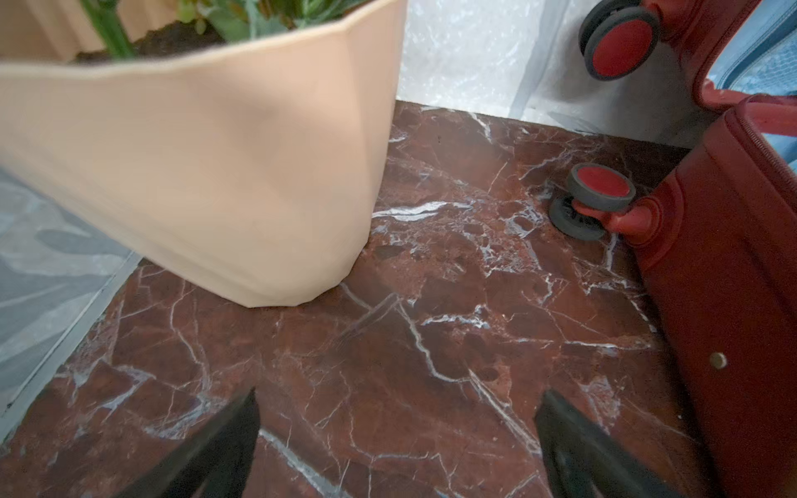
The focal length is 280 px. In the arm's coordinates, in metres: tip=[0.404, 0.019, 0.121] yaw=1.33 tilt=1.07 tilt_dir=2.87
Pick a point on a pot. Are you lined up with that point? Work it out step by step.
Pot: pixel (216, 172)
Where the gripper would land, going straight down: (387, 428)
Offset right in the image ≈ -0.062 m
Offset up in the image ≈ 0.058 m
Image right, in the arm's axes = (cos(yaw), sin(yaw)) = (cos(1.33), sin(1.33)) = (0.238, 0.971)
Image up, in the arm's axes = (-sin(yaw), cos(yaw)) = (-0.971, 0.238)
Move = offset right * image right + offset up * image up = -0.062 * (0.238, 0.971) + 0.058 * (-0.971, 0.238) = (-0.071, -0.046) m
Goal = tip + move = (0.404, 0.019) + (-0.071, -0.046) = (0.333, -0.027) m
Length of the move = sqrt((-0.071)^2 + (-0.046)^2) = 0.085 m
Lined up (within 0.02 m)? 0.085 >= 0.02, so no
